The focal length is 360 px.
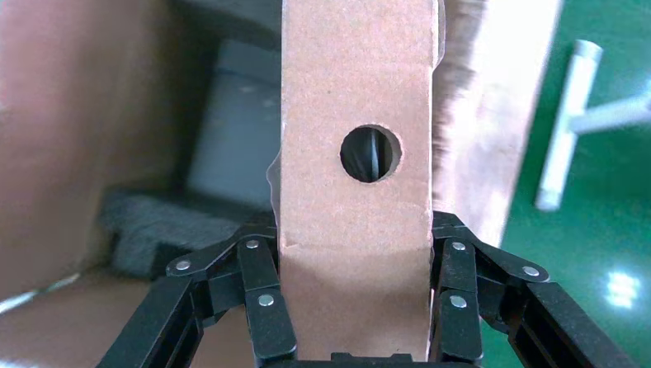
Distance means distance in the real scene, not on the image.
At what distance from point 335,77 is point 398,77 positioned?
0.066 feet

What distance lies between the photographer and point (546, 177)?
3.920ft

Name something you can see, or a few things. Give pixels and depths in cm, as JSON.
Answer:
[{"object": "box", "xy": [355, 112], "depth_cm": 11.5}]

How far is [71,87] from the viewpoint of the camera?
0.315 m

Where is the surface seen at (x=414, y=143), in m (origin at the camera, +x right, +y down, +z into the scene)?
(0.029, -0.013, 0.116)

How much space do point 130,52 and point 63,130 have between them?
0.365ft

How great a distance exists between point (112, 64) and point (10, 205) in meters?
0.158

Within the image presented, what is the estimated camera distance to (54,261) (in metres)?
0.340

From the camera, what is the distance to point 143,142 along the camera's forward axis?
429mm

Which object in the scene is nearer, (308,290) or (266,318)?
(266,318)

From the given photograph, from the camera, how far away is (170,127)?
0.473 metres

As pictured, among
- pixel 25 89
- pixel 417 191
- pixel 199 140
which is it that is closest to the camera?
pixel 417 191

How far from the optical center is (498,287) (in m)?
0.108

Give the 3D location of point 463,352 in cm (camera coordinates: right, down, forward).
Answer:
(2.9, 3.6, 7.5)

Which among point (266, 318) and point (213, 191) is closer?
point (266, 318)

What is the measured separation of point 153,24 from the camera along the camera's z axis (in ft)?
1.312

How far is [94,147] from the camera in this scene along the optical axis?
357 millimetres

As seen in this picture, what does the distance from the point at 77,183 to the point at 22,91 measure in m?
0.102
